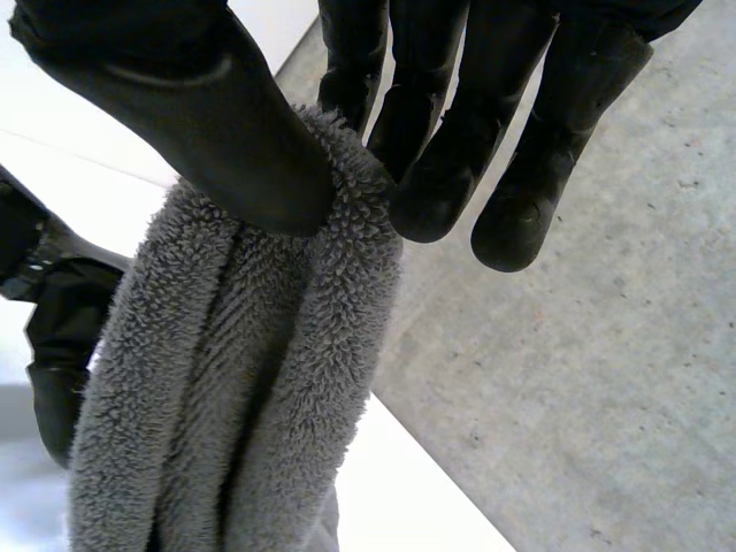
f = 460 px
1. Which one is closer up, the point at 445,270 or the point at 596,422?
The point at 596,422
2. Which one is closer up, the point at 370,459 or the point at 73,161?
The point at 370,459
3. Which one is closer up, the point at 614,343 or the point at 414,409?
The point at 614,343
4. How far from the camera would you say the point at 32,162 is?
69.7cm
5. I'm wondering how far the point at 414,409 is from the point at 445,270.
24.3cm
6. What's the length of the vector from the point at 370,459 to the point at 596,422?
33.4cm
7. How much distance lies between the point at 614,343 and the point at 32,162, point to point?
92.3cm
